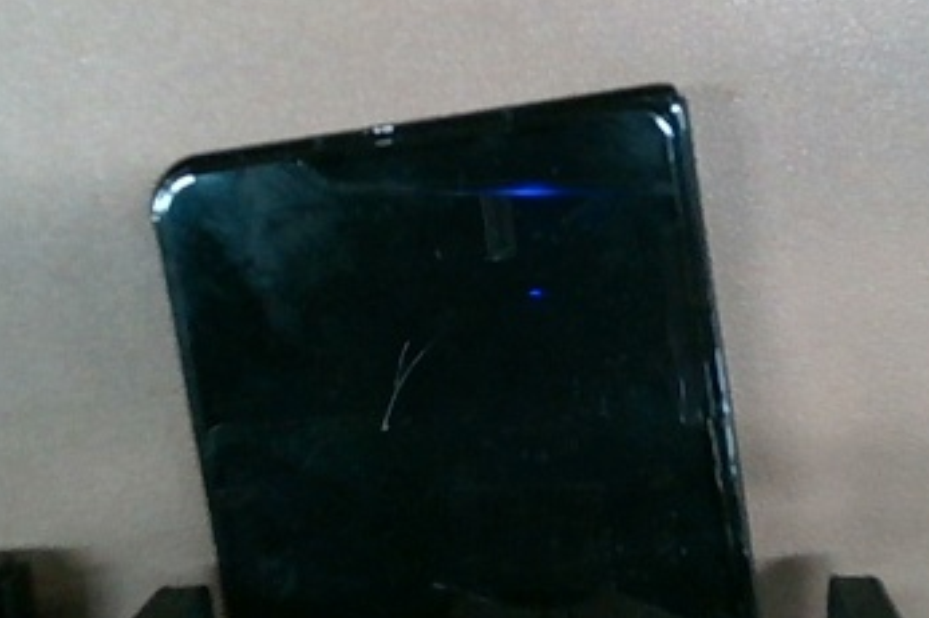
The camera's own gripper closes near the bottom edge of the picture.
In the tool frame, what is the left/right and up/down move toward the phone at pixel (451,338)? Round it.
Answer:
Left: 0.01 metres and up: 0.05 metres.
